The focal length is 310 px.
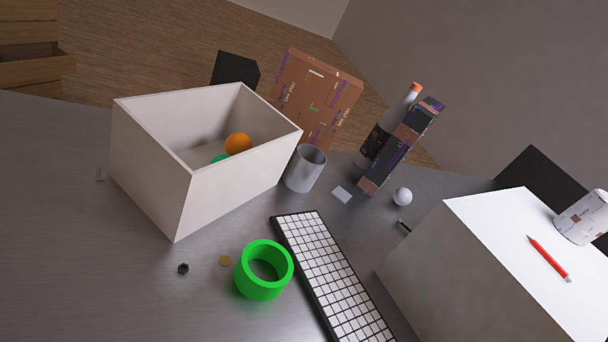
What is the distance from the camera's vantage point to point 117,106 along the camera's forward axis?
1.681ft

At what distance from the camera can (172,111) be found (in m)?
0.623

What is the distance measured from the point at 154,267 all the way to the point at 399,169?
2.848 feet

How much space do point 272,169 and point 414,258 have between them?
349mm

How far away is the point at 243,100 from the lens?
2.463 ft

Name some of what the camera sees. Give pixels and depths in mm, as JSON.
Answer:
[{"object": "mug", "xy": [302, 169], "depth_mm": 758}, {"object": "marker", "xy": [550, 260], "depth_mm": 557}, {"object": "box", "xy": [400, 144], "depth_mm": 813}, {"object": "coin", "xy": [224, 260], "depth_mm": 570}]

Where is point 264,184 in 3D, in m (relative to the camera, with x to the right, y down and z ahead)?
(-0.090, 0.030, 0.722)

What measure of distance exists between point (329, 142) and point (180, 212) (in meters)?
0.437

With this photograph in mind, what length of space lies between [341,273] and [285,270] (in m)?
0.134

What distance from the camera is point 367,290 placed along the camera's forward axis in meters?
0.658

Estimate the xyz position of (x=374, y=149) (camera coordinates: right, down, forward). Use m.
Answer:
(0.219, -0.067, 0.977)

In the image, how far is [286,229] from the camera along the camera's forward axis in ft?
2.194

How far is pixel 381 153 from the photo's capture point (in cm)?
84.9

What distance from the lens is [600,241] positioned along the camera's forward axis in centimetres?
110.1

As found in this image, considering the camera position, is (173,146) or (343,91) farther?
(343,91)

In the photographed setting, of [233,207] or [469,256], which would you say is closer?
[469,256]

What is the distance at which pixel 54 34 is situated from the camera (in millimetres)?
1532

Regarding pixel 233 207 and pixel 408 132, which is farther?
pixel 408 132
